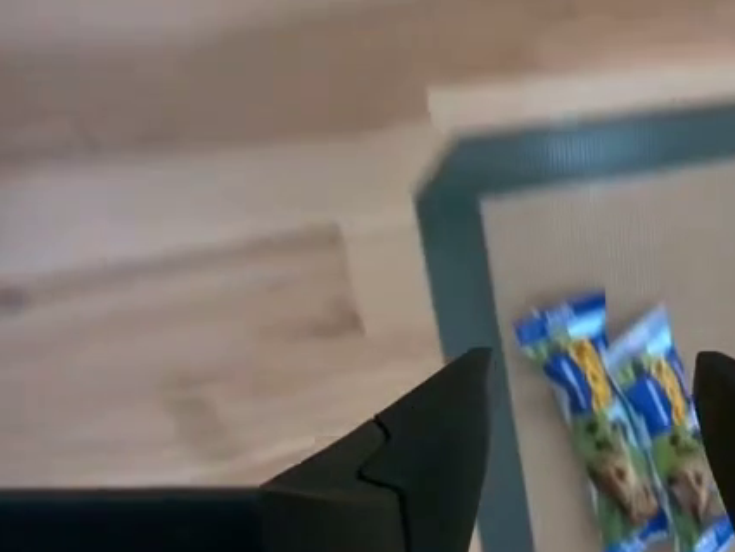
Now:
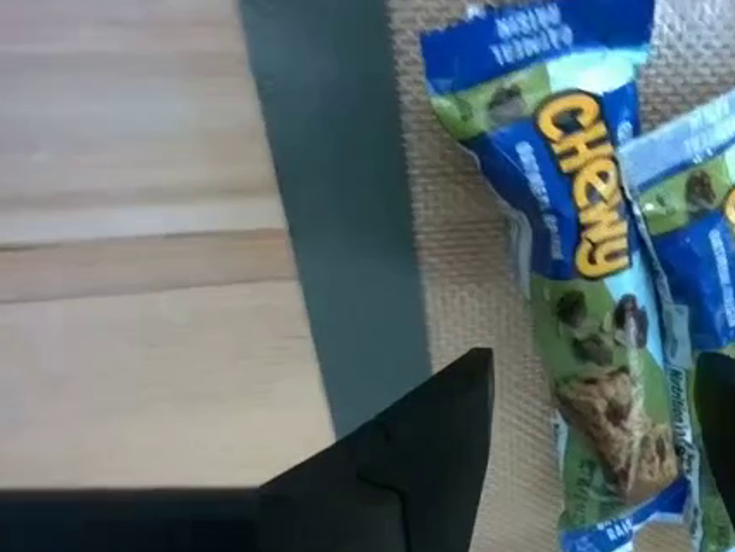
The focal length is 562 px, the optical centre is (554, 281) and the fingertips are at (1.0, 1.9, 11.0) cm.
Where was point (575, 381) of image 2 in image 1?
[597, 460]
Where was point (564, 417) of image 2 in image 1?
[594, 483]
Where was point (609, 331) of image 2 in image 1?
[610, 433]
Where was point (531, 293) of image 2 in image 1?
[572, 423]
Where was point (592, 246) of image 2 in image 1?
[597, 398]
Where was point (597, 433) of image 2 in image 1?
[612, 486]
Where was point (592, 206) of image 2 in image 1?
[595, 382]
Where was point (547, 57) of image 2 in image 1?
[568, 327]
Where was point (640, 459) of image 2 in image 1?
[636, 497]
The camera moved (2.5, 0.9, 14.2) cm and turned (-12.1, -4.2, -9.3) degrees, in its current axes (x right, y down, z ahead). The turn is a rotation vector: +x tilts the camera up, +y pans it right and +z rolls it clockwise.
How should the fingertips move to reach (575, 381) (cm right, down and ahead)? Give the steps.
Match in image 1: (597, 460)
Lens distortion: too large to triangulate
Estimated depth ≈ 11.9 cm
Right of the camera = (x - centre x) · depth / focal length = (575 - 554) · 11.9 / 562 = 0.4 cm
Down from the camera = (y - centre y) · depth / focal length = (381 - 281) · 11.9 / 562 = 2.1 cm
Offset = (right, down, depth) - fingertips = (0.4, 2.1, 11.9) - (1.0, 1.9, 11.0) = (-0.6, 0.2, 0.9) cm
Would the fingertips close on that exact spot? maybe
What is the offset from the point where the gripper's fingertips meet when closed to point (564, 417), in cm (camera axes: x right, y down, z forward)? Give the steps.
Match in image 1: (594, 483)
Lens distortion: small
Without the rotation = (594, 483) rotated by (12.1, 4.2, 9.3) degrees = (610, 365)
Disparity in y = 365 - 417 = -52 px
Pixels from centre = 365 - 281 = 84 px
Depth = (focal length · move down - pixels from centre · move ahead) / disparity = (562 · 0.9 - 84 · 14.2) / (-52) = (505.8 - 1192.8) / (-52) = -687 / (-52) = 13.2 cm
Right of the camera = (x - centre x) · depth / focal length = (564 - 554) · 13.2 / 562 = 0.2 cm
Down from the camera = (y - centre y) · depth / focal length = (417 - 281) · 13.2 / 562 = 3.2 cm
Offset = (right, down, depth) - fingertips = (0.2, 3.2, 13.2) - (1.0, 1.9, 11.0) = (-0.8, 1.3, 2.2) cm
Would the fingertips close on that exact spot? no
